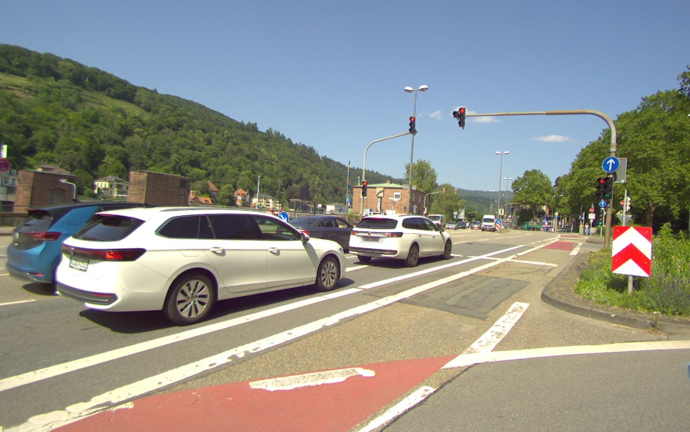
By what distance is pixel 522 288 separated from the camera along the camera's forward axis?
7.75 metres

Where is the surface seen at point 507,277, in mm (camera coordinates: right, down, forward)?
(3907, 1426, 9086)

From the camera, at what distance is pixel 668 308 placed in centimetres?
558

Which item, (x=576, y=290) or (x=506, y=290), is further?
(x=506, y=290)

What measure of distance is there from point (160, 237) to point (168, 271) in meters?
0.42

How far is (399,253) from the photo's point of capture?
10.5 metres

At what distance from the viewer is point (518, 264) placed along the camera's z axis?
38.7 ft

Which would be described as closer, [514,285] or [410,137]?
[514,285]

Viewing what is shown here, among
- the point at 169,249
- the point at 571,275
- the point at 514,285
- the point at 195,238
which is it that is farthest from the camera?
the point at 571,275

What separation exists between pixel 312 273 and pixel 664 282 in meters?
5.68

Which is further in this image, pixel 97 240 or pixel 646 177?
pixel 646 177

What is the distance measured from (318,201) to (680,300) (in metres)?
37.1

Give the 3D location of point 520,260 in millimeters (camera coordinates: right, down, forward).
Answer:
(5941, 1460, 12826)

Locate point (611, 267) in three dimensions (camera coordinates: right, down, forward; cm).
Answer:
(440, 81, 628)

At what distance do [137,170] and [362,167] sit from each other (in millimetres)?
70019

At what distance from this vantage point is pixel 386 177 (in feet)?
240

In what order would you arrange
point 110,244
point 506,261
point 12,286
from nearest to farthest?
point 110,244 < point 12,286 < point 506,261

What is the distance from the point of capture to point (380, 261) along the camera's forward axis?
37.2 feet

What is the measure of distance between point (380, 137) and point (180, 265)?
56.2ft

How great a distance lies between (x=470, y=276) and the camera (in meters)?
8.95

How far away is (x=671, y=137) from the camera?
6272 cm

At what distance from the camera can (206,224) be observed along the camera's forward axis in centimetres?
515

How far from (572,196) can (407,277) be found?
2824 inches
